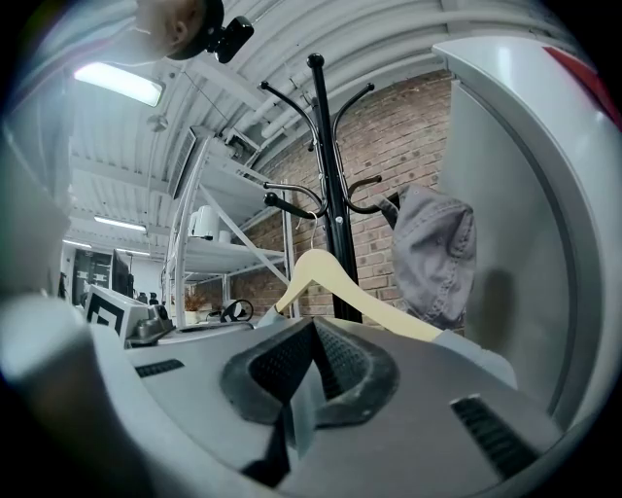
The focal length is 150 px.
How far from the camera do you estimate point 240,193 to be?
906 millimetres

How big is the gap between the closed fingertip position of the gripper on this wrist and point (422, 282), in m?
0.131

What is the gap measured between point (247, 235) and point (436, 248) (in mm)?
1491

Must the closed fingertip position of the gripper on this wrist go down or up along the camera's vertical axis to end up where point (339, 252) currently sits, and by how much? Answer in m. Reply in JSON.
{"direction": "up", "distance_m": 0.043}

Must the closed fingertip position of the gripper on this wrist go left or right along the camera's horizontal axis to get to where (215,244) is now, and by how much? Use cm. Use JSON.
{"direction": "left", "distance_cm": 41.9}

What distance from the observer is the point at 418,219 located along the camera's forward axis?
0.495ft

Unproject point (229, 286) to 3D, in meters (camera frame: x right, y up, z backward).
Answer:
(-0.906, -0.433, -1.461)

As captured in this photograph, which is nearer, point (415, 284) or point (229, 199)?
point (415, 284)

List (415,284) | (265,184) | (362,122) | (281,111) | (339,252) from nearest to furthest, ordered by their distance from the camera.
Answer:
(415,284) < (339,252) < (265,184) < (362,122) < (281,111)

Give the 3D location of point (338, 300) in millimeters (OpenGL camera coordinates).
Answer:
(47, -94, -250)

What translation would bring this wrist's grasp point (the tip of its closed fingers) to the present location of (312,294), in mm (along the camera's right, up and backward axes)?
(8, -234, -762)

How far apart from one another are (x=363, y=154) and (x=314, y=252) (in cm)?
86.2

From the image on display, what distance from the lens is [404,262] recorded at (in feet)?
0.499

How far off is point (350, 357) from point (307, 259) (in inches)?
6.47

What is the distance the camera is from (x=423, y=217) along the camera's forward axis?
0.146m

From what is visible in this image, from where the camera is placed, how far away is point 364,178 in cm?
76.3

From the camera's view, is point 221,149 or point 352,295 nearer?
point 352,295

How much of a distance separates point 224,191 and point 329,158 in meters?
0.860

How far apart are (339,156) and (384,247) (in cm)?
51.6

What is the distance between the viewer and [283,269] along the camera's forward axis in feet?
3.139

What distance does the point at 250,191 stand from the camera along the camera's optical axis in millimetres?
903

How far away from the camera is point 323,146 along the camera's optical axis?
293 millimetres

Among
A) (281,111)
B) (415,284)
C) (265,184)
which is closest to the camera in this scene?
(415,284)

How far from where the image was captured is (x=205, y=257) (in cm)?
72.2

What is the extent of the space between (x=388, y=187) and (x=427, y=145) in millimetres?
330

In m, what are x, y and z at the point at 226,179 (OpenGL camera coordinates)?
(-0.509, 0.403, -0.759)

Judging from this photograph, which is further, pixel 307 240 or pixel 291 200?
pixel 291 200
